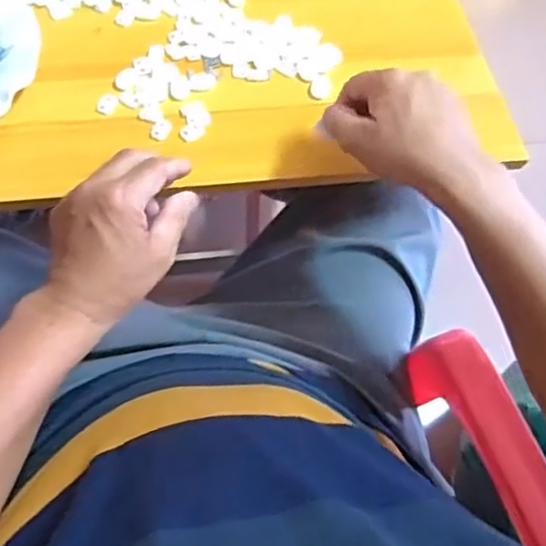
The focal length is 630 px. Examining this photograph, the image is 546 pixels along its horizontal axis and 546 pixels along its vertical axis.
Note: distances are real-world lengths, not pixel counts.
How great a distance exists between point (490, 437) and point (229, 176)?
10.44 inches

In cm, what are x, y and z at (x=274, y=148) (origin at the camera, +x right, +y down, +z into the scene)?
(0.0, -10.5, 51.9)

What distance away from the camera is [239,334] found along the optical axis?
51.0 centimetres

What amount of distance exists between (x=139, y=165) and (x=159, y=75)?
0.153m

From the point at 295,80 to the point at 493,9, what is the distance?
149.1 centimetres

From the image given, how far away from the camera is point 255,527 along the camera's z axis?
0.303 m

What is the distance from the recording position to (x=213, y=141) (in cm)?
51.6

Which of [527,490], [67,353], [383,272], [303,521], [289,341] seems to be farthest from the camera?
[383,272]

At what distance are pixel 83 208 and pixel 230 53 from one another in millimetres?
238

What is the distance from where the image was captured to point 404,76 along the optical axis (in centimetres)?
44.4

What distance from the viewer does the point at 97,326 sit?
15.76 inches

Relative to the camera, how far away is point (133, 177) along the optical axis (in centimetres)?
40.8

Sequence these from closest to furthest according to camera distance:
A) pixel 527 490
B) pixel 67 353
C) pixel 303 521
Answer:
pixel 303 521
pixel 67 353
pixel 527 490

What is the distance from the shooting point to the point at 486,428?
46.0 centimetres

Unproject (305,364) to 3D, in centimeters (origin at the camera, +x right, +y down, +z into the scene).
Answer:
(2.3, 6.8, 50.4)

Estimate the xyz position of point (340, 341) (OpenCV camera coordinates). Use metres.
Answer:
(0.053, 0.054, 0.537)

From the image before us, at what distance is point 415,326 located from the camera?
580mm

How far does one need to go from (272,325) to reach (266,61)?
0.235m

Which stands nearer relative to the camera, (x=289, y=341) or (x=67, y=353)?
(x=67, y=353)

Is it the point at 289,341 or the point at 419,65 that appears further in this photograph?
the point at 419,65

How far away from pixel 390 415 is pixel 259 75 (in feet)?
1.002

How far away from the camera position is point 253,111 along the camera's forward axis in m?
0.531

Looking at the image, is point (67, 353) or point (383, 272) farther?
point (383, 272)
